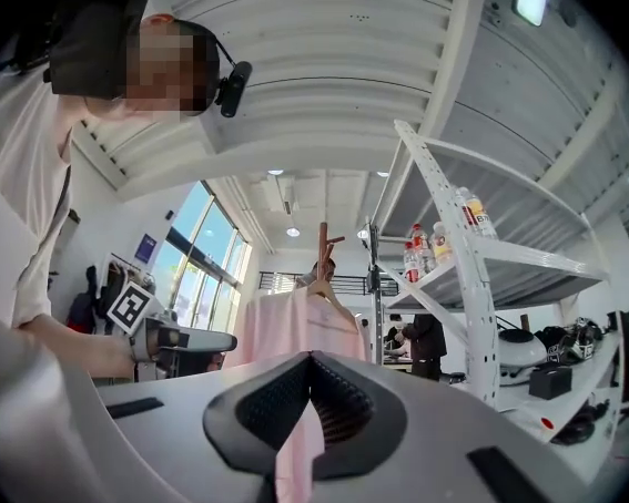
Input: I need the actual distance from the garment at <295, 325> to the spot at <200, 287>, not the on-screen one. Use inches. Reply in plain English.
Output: Straight-line distance, the garment at <295, 325> to the spot at <200, 287>: 167.7 inches.
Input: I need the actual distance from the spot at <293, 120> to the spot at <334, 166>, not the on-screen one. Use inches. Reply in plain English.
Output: Straight-line distance, the spot at <293, 120> to the spot at <334, 166>: 23.1 inches.
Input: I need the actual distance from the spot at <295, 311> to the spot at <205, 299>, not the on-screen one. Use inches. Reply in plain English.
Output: Straight-line distance, the spot at <295, 311> to the spot at <205, 299>: 174.9 inches.
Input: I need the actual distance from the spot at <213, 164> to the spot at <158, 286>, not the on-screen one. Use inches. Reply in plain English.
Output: Straight-line distance, the spot at <213, 164> to the spot at <158, 286>: 108.6 inches.
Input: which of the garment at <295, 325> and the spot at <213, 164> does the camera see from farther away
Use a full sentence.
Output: Of the pair the garment at <295, 325> and the spot at <213, 164>, the one farther out is the spot at <213, 164>.
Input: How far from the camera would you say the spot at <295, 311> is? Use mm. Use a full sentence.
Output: In this image, the depth of the spot at <295, 311> is roughly 447 millimetres.
